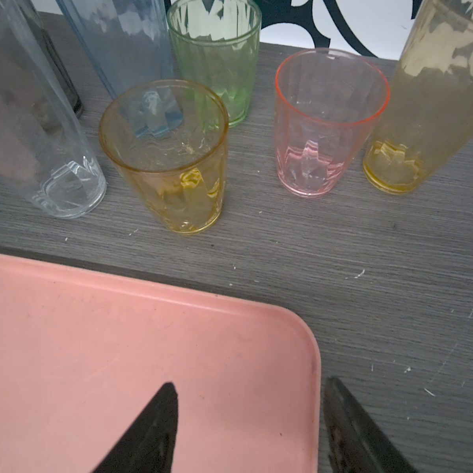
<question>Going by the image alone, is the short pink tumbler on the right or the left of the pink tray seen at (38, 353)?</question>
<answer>right</answer>
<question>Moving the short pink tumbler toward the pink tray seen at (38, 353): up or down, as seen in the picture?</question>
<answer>down</answer>
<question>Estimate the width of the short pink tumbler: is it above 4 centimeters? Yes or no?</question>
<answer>yes</answer>
